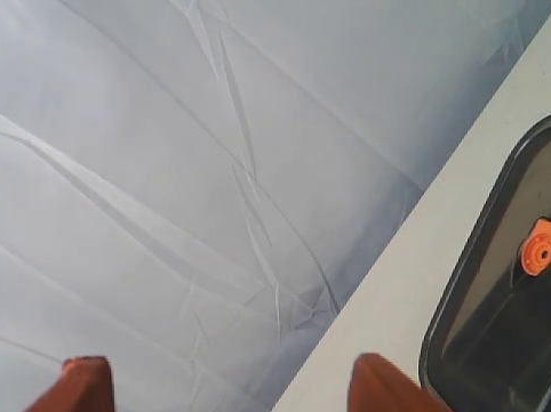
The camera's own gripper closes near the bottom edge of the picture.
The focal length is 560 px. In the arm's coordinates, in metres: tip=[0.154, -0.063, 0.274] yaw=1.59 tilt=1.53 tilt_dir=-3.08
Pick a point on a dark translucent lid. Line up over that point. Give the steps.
Dark translucent lid: at (506, 350)
Going straight down, the gripper lands: below the image
Offset right in the image ≈ 0.023 m
Offset up in the image ≈ 0.230 m
Image right, in the arm's axes = (cos(yaw), sin(yaw)) = (cos(1.59), sin(1.59)) = (-0.019, 1.000)
Image up, in the arm's axes = (-sin(yaw), cos(yaw)) = (-1.000, -0.019)
Move = offset right · image right + offset up · image up = 0.023 · (-0.019, 1.000) + 0.230 · (-1.000, -0.019) = (-0.230, 0.019) m
Goal = tip + move = (0.154, -0.063) + (-0.230, 0.019) = (-0.076, -0.044) m
Length of the move = √((-0.230)² + 0.019²) = 0.231 m
Lined up to begin with (within 0.02 m)? 0.231 ≥ 0.02, so no
